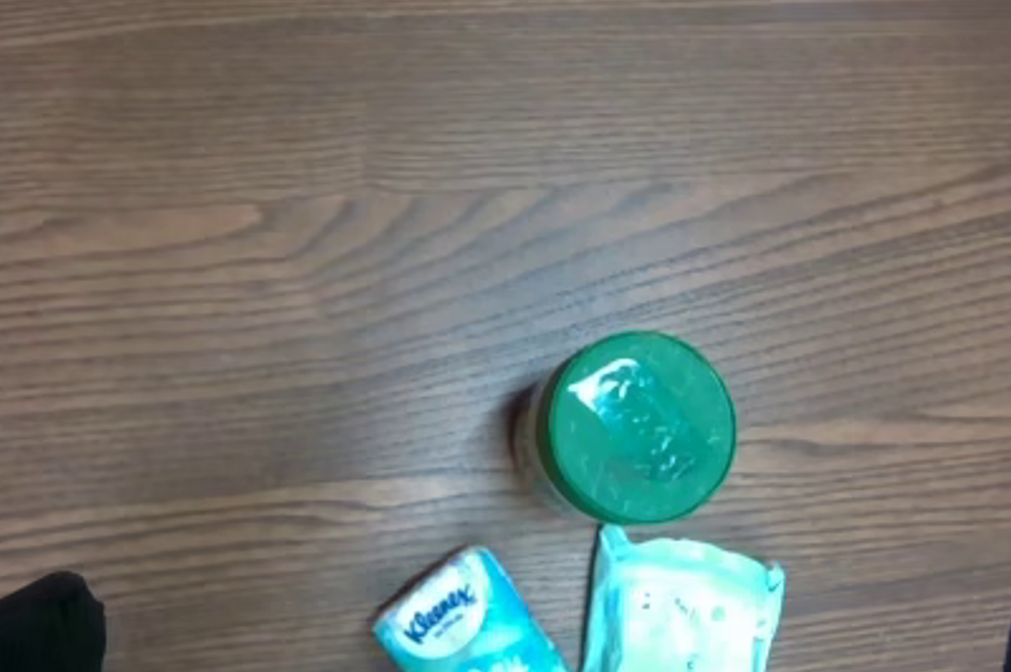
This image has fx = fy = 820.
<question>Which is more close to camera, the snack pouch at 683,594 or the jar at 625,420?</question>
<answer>the jar</answer>
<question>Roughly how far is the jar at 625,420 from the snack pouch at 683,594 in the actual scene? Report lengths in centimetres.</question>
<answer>Roughly 10cm in a straight line.</answer>
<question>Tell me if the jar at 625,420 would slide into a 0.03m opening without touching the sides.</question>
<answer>no</answer>
